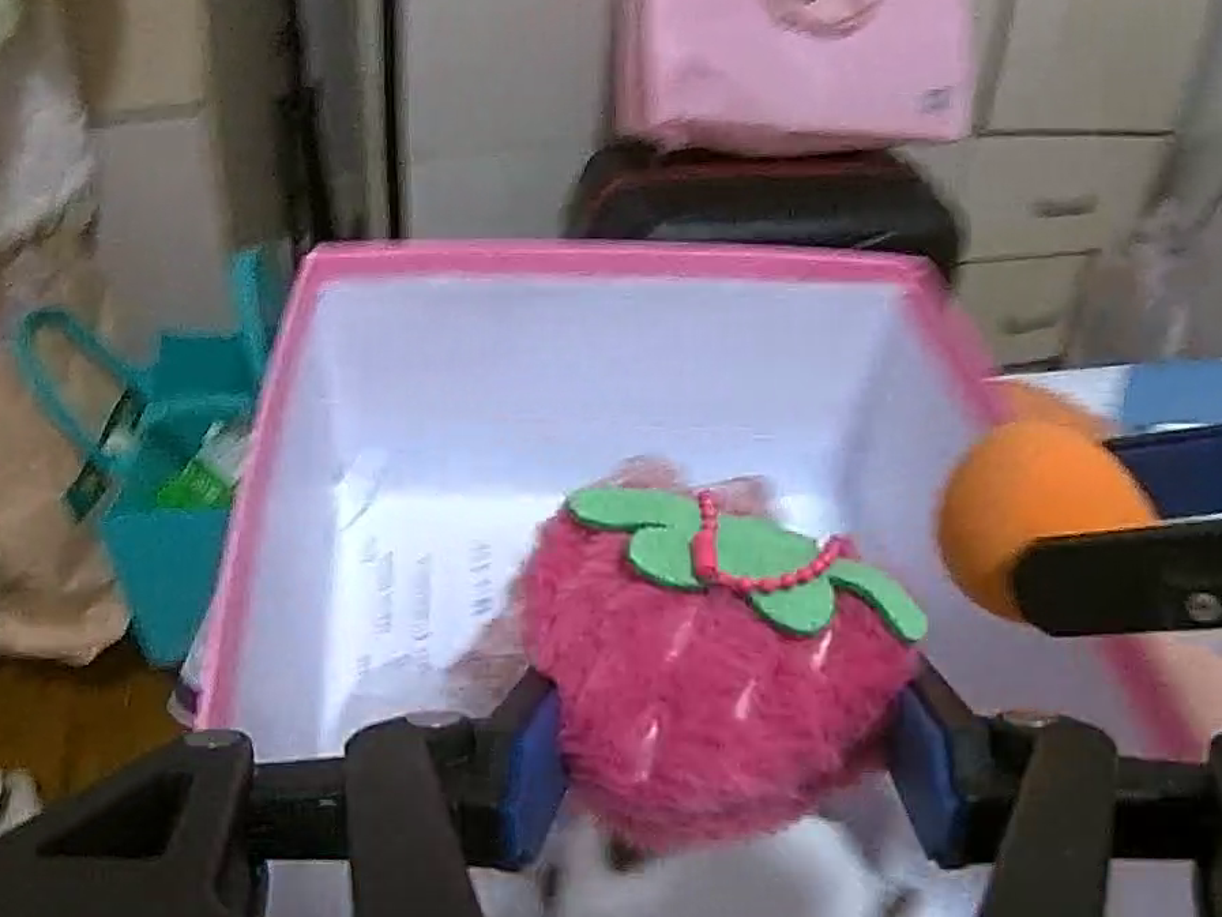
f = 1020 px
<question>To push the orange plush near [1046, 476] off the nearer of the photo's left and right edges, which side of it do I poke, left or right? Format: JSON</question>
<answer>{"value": "left"}</answer>
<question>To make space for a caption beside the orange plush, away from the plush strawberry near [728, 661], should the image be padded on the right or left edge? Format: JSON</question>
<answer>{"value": "right"}</answer>
